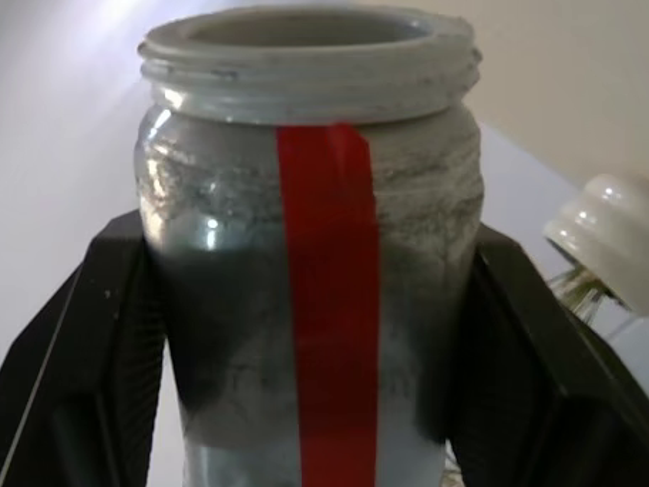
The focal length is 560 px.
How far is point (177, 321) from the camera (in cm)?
7.4
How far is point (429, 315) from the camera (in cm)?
6.7
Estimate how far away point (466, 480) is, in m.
0.08
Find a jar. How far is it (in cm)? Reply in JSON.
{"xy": [310, 188], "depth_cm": 6.0}
